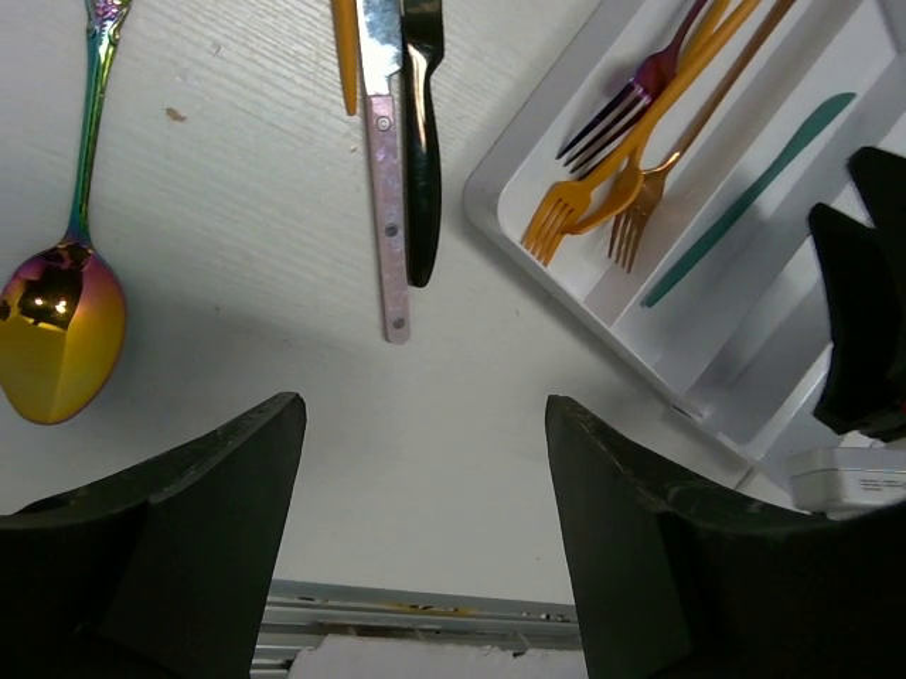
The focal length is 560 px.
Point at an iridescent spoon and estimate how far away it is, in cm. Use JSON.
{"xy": [61, 300], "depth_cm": 20.2}
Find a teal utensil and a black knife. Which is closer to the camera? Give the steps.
Teal utensil: at (826, 113), depth ≈ 34.2 cm
Black knife: at (426, 45), depth ≈ 23.6 cm
Depths: 23.6 < 34.2
Closer to the camera: black knife
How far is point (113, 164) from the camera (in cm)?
21.1
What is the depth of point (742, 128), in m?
0.308
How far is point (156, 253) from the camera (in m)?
0.227
